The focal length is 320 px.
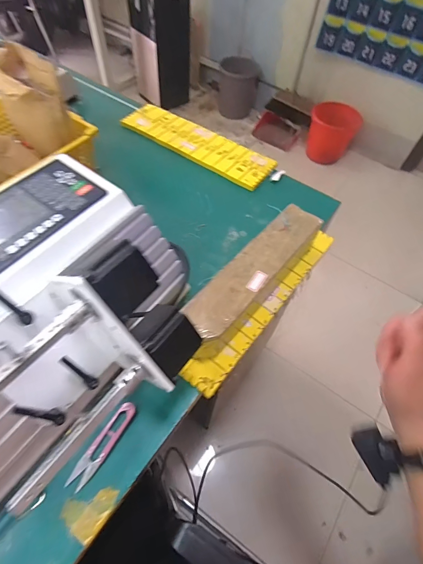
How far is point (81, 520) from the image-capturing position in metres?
0.34

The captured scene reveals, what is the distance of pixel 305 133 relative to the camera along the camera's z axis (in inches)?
71.50

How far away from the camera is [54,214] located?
14.87 inches

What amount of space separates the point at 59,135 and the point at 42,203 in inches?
8.38

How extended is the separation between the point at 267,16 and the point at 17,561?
220.5 centimetres

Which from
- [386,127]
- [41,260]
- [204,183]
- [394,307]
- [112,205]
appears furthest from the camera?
[386,127]

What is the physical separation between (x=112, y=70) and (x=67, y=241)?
8.002 feet

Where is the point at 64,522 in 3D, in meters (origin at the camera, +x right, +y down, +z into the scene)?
(-0.155, 0.253, 0.338)

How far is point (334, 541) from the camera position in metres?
0.91

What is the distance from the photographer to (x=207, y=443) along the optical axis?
1064 mm

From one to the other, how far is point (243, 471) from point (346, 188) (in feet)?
4.92

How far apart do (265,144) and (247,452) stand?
164.7 cm

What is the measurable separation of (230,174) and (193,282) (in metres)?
0.26

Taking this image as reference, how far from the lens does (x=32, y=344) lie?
0.25m

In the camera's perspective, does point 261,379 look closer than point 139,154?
No

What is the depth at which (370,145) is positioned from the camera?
5.863ft

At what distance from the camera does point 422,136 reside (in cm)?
163.6

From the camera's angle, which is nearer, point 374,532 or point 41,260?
point 41,260

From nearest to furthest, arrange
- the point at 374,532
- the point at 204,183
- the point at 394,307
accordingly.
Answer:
the point at 204,183
the point at 374,532
the point at 394,307

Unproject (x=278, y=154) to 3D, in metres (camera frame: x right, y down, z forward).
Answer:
(0.401, -0.755, 1.909)

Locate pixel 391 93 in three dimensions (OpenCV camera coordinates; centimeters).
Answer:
(87.9, -92.1, 157.3)

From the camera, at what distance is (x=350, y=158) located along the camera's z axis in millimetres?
1756

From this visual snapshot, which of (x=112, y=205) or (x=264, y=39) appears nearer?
(x=112, y=205)
